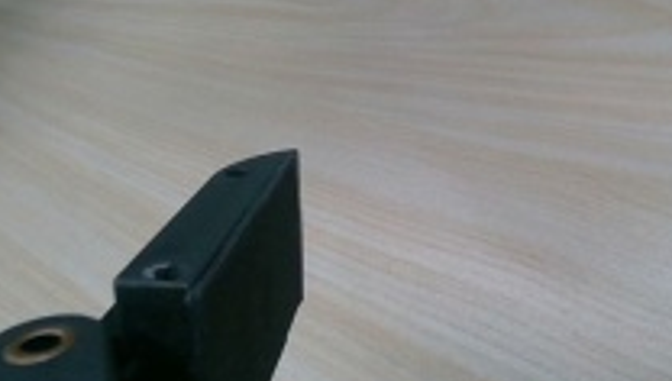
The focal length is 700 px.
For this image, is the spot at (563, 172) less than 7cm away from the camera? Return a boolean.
False
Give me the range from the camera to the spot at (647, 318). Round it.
13cm.
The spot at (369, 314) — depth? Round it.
16cm.
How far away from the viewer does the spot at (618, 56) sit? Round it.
17cm.
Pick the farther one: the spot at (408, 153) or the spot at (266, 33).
The spot at (266, 33).
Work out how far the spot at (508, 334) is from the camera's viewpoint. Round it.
14cm.
